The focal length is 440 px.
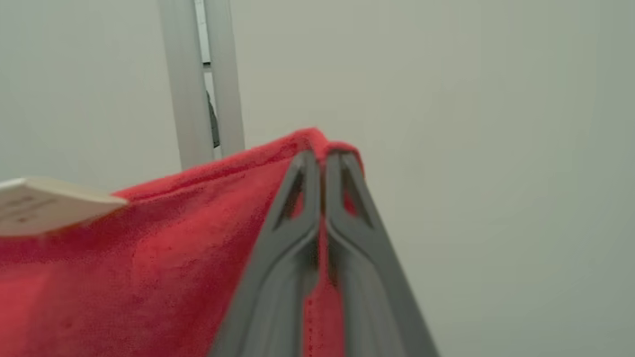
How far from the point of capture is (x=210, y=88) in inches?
20.32

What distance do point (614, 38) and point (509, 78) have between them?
12.1 centimetres

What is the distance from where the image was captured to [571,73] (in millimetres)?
490

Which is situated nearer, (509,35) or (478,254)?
(509,35)

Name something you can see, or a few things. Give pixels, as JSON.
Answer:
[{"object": "small white label", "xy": [16, 206]}]

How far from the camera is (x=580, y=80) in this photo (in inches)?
19.32

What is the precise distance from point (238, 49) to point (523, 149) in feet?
1.137

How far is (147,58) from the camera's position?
0.502 m

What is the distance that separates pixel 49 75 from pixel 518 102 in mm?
551

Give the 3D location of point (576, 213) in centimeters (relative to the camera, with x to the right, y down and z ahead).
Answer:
(30.1, 4.1, 52.6)

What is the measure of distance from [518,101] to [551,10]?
105mm

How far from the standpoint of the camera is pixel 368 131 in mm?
518

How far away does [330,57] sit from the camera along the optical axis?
499 mm

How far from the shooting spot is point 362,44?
1.622 feet

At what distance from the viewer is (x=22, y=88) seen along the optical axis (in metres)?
0.517

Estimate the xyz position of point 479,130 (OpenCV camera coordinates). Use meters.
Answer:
(0.186, -0.054, 0.511)
